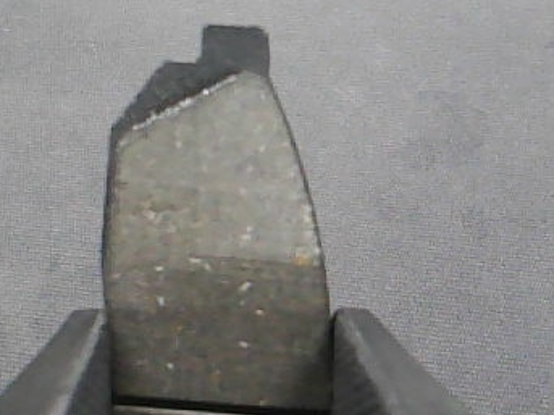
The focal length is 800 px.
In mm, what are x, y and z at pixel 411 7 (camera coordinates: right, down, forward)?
(90, -135, 540)

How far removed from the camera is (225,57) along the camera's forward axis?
0.397ft

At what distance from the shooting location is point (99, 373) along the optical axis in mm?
103

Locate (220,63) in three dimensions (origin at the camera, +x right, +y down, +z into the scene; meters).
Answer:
(-0.008, -0.022, 0.120)

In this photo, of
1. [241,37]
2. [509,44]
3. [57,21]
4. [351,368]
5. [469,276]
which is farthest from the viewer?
[57,21]

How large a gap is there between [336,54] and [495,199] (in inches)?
5.69

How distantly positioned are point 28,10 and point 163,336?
49.5cm

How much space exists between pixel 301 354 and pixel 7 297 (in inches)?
12.92

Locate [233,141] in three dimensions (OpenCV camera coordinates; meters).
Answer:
(-0.006, -0.010, 0.117)

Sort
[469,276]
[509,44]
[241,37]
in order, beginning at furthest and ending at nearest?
[509,44], [469,276], [241,37]

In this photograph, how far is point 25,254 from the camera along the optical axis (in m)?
0.43

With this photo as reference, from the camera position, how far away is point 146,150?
0.380ft

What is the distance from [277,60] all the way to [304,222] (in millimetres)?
407

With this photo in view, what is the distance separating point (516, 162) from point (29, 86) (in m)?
0.30

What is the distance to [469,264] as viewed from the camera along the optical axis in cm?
41.5

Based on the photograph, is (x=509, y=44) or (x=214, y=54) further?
(x=509, y=44)

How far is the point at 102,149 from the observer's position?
1.559 ft

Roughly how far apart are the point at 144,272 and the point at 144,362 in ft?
0.04

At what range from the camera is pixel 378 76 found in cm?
50.1

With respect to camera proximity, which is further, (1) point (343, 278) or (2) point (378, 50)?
(2) point (378, 50)

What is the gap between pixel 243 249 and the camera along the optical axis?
0.390 feet

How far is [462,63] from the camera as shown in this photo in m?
0.50
